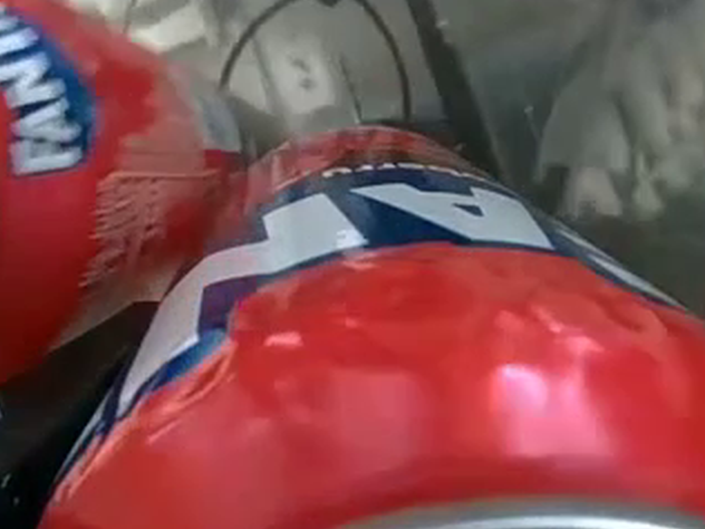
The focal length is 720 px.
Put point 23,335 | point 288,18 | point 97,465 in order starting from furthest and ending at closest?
point 288,18
point 23,335
point 97,465

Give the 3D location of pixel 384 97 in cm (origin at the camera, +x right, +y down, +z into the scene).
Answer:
(0.8, -4.4, 18.9)

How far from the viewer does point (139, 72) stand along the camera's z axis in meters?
0.12

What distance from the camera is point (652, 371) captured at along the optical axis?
60 millimetres

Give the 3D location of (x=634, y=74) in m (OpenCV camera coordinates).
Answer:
(0.073, -0.049, 0.188)

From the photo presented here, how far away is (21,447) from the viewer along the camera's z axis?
0.06 metres

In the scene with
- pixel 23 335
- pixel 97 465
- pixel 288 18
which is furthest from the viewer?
pixel 288 18

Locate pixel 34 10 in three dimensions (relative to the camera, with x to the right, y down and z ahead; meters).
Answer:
(-0.041, -0.033, 0.089)

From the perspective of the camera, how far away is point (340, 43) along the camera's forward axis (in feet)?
0.62

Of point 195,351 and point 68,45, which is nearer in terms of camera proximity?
point 195,351

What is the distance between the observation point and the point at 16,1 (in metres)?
0.09

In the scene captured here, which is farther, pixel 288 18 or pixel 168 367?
pixel 288 18

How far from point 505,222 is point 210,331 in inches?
1.44

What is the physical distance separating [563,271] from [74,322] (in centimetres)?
6.4

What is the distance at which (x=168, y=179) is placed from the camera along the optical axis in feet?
0.39

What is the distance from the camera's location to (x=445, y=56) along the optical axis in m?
0.19

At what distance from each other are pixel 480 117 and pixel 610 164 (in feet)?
0.12

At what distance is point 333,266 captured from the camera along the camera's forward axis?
69 millimetres

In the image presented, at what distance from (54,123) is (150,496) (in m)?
0.05

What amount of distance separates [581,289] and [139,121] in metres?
0.07

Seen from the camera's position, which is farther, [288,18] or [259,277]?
[288,18]

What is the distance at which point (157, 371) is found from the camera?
6.6cm

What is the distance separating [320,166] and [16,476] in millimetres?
71
